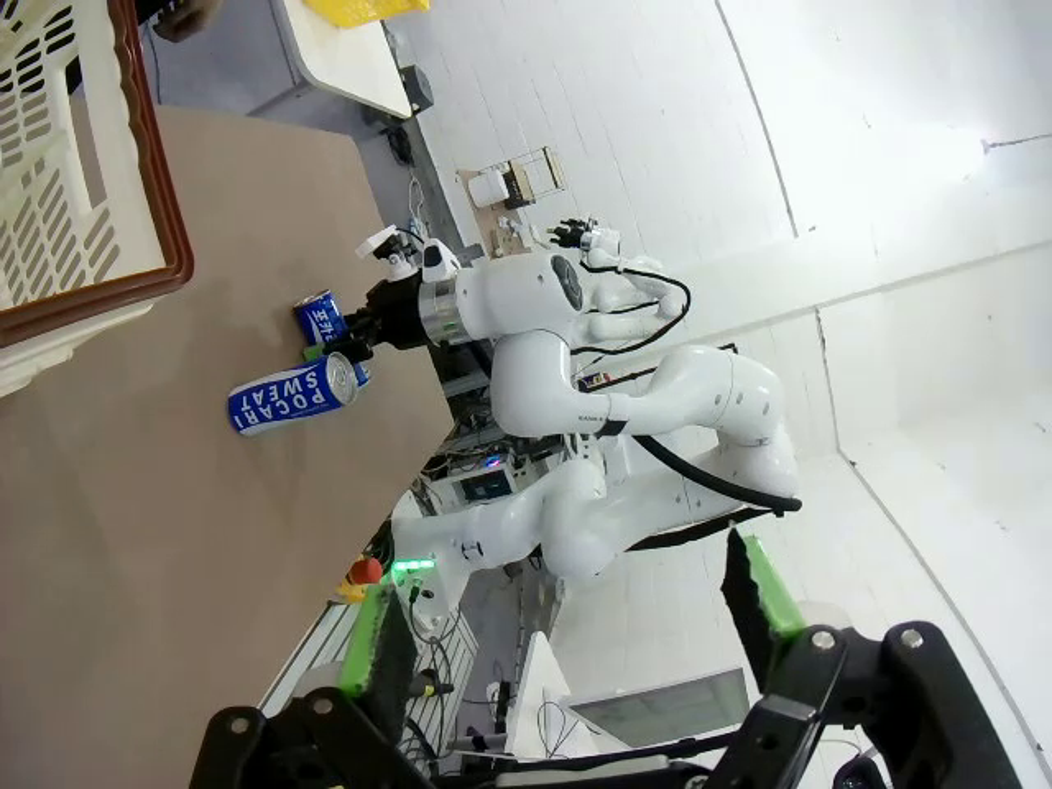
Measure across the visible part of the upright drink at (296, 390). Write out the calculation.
Real size ≈ 4.9 cm
Opposite edges: (290, 369), (306, 418)
Apparent size = √((306 - 290)² + (418 - 369)²) = 52 px
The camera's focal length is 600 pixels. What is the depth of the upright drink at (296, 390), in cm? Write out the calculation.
Depth = focal length · real size / apparent size = 600 · 4.9 / 52 = 56.5 cm
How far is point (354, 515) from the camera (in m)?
0.737
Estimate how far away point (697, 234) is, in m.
4.033
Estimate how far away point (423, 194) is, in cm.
403.1
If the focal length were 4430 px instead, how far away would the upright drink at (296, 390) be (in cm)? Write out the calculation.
Depth = focal length · real size / apparent size = 4430 · 4.9 / 52 = 417.4 cm
